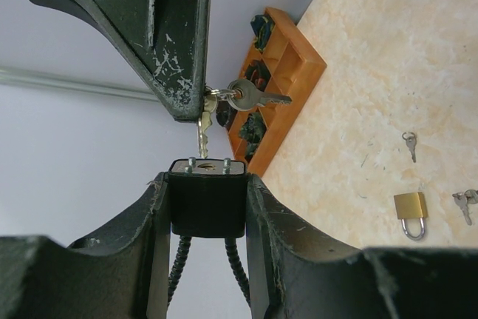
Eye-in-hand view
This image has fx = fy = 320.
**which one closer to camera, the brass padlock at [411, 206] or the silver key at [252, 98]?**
The silver key

